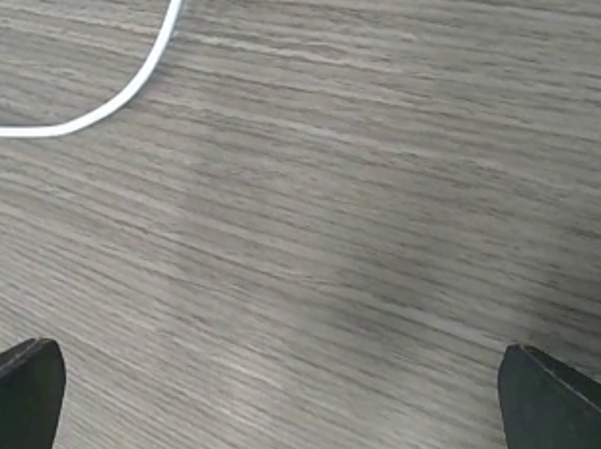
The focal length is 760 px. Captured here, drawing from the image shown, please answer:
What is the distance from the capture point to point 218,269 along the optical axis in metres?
0.20

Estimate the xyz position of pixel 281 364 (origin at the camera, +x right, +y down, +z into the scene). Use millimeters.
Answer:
(-5, 36, 191)

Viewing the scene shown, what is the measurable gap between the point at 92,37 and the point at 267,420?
0.402 feet

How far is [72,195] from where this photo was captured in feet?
0.76

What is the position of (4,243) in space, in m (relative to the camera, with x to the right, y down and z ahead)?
(-0.099, 0.007, 0.253)

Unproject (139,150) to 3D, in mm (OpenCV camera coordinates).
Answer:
(-46, -21, 217)

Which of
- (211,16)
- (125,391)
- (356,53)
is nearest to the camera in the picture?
(356,53)

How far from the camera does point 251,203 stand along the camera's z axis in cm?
19.5

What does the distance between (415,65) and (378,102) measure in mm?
12

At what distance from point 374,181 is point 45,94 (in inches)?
4.70

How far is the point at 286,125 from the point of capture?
0.619 ft

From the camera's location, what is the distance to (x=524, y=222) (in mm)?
157

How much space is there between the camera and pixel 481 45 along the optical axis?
162 millimetres

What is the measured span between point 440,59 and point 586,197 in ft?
0.14

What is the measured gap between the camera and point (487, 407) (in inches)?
6.35

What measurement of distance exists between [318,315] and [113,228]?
0.07 metres

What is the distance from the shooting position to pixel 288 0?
0.19m

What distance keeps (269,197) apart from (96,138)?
66mm

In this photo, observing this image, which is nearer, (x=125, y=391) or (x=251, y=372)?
(x=251, y=372)

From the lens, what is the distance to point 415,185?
0.558 ft

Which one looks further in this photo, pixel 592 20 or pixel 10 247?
pixel 10 247

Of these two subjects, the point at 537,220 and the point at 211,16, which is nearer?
the point at 537,220

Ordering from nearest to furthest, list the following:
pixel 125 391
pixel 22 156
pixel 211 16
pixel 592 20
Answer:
1. pixel 592 20
2. pixel 211 16
3. pixel 125 391
4. pixel 22 156
